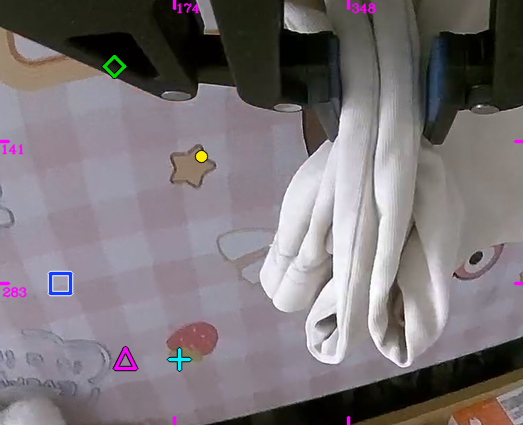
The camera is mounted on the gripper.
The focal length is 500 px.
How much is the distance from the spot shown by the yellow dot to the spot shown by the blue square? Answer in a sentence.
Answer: The spot shown by the yellow dot and the spot shown by the blue square are 0.12 m apart.
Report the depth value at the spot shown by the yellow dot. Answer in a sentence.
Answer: In this image, the depth of the spot shown by the yellow dot is roughly 0.28 m.
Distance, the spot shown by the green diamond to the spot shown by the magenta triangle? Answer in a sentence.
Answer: The straight-line distance between the spot shown by the green diamond and the spot shown by the magenta triangle is 0.30 m.
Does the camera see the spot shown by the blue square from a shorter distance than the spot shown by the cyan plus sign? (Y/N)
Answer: Y
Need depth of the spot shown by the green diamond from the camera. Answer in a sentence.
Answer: Seen from the camera, the spot shown by the green diamond lies at a depth of 0.08 m.
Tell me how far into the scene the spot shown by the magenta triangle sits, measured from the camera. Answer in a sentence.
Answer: In camera coordinates, the spot shown by the magenta triangle has a depth of 0.34 m.
